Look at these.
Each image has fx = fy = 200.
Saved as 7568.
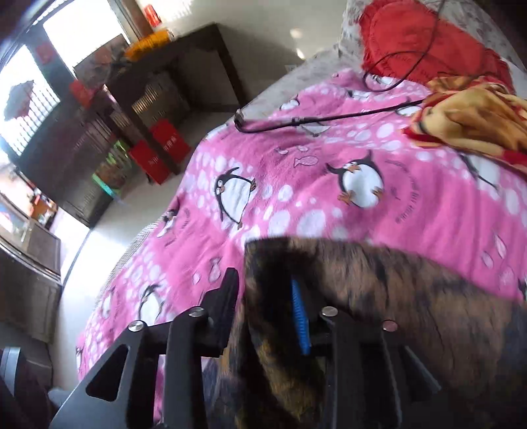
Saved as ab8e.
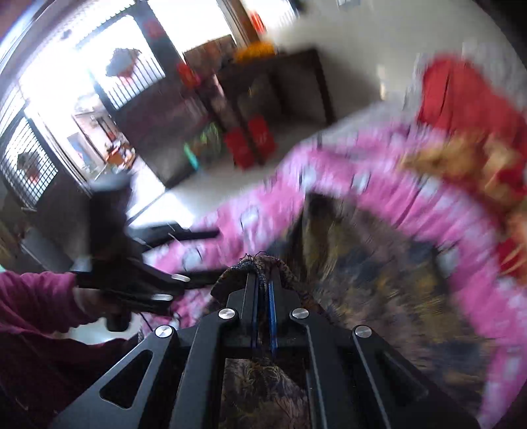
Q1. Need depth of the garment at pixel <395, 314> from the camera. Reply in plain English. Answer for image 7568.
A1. Around 7.6 cm.

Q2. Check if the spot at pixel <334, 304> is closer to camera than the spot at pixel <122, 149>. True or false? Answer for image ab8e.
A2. true

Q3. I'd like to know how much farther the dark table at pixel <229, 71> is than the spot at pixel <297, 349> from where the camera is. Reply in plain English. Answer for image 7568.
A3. 110.5 cm.

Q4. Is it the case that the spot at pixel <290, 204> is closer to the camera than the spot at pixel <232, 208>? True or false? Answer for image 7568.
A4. true

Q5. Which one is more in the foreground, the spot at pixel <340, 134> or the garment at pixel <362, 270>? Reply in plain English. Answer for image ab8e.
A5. The garment at pixel <362, 270> sits closer.

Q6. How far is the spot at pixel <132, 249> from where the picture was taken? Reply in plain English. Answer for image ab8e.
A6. Estimated at 17.7 cm.

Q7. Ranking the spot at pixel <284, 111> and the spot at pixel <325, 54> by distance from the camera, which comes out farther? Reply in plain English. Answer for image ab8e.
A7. That would be the spot at pixel <284, 111>.

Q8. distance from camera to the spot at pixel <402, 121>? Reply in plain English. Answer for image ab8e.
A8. Estimated at 43.4 cm.

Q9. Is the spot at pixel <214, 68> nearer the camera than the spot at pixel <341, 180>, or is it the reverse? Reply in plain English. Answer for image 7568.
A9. The spot at pixel <341, 180> is in front.

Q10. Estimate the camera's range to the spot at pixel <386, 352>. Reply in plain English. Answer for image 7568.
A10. I'd say 5.2 cm.

